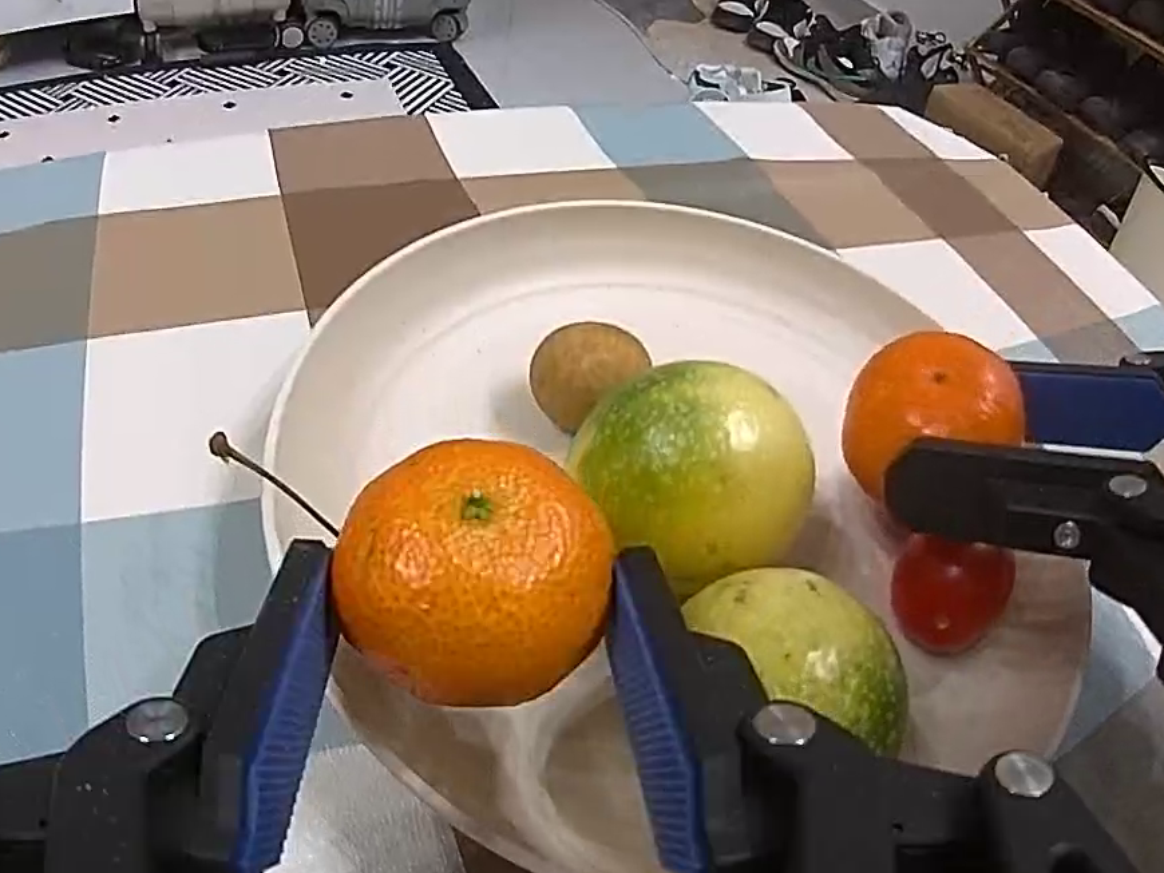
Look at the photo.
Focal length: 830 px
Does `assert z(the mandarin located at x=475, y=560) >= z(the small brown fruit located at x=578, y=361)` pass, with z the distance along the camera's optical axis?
no
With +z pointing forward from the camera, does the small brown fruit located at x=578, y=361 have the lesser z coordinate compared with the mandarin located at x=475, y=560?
no
